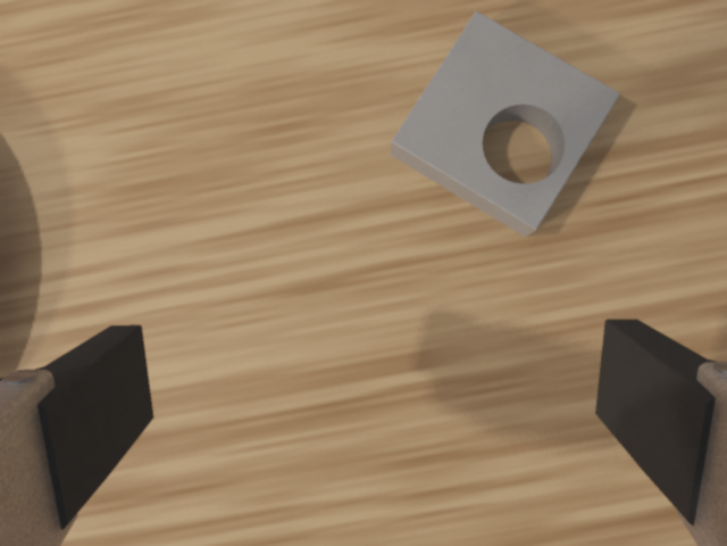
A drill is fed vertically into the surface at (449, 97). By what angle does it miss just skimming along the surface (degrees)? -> Roughly 90°.
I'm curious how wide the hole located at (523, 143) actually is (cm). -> Roughly 3.1 cm.
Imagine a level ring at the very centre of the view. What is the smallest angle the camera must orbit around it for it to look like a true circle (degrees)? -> Roughly 6°.
